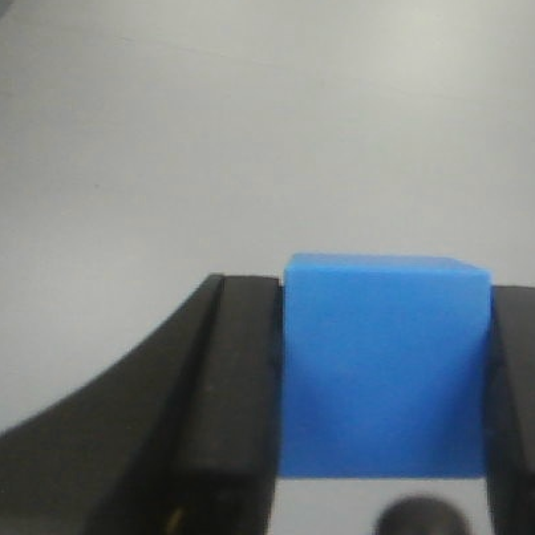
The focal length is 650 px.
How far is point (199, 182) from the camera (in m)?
1.350
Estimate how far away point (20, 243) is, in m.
1.190
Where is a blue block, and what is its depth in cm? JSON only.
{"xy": [386, 332], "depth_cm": 10.9}
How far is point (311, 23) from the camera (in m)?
1.795
